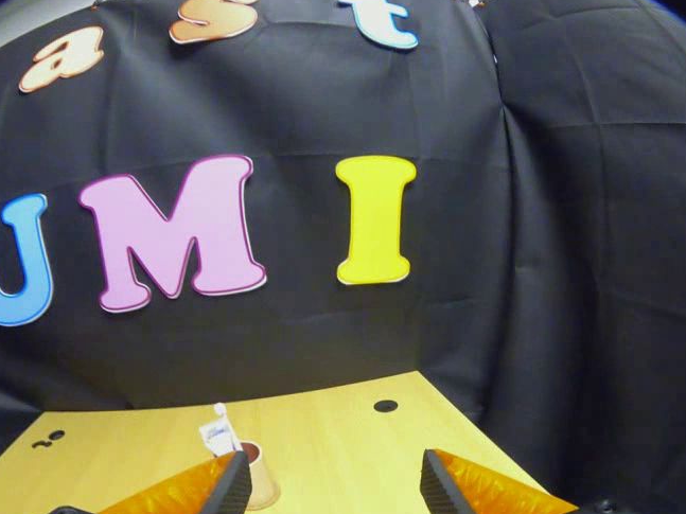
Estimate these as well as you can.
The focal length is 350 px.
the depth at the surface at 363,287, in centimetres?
roughly 74.8 centimetres

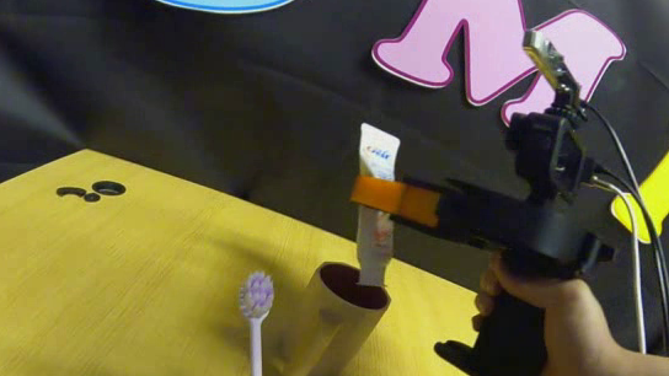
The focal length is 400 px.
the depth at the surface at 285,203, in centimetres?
roughly 64.9 centimetres

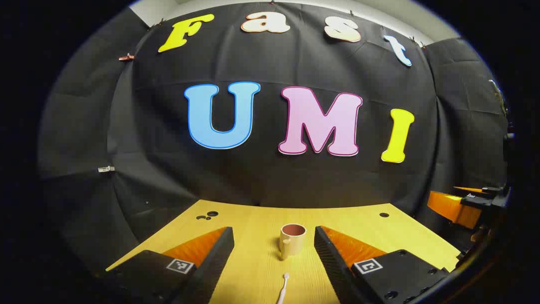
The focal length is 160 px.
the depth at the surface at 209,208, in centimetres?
roughly 67.6 centimetres

